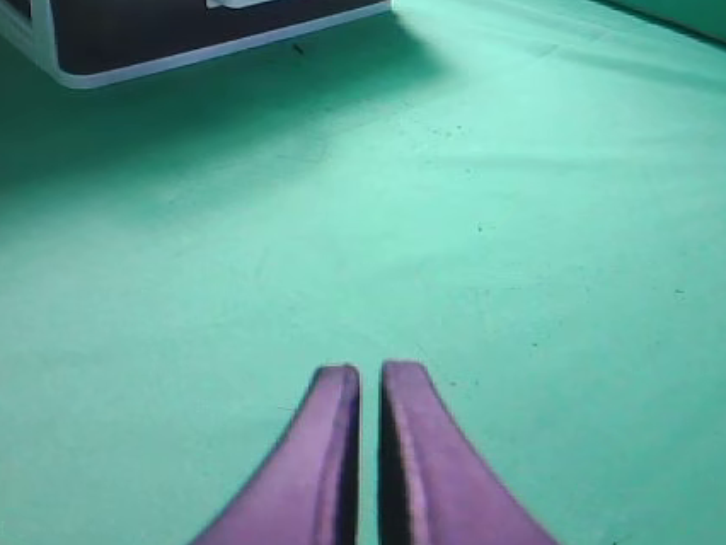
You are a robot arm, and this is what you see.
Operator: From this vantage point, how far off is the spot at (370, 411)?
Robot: I'd say 10.6 cm.
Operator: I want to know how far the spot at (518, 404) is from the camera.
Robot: Roughly 43.4 cm.
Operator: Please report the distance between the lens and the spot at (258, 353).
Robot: It's roughly 44.2 cm from the lens.
